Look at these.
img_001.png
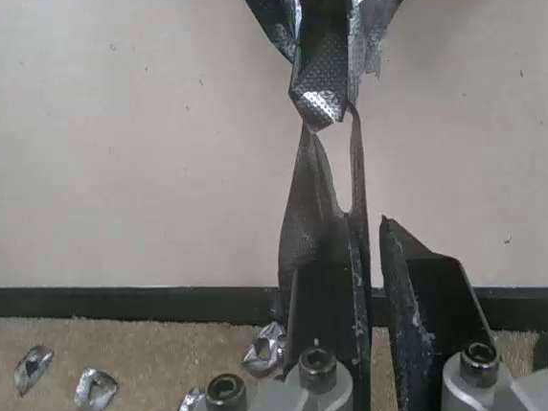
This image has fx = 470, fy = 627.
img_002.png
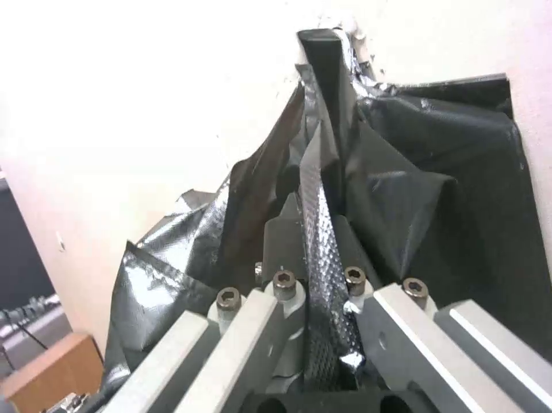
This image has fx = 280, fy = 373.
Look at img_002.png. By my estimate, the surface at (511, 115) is 24.9 centimetres from the camera.
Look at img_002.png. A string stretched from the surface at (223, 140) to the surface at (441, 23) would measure 33.6 centimetres.
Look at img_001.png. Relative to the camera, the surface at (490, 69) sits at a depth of 36.1 centimetres.
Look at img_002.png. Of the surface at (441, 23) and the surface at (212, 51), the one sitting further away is the surface at (212, 51).
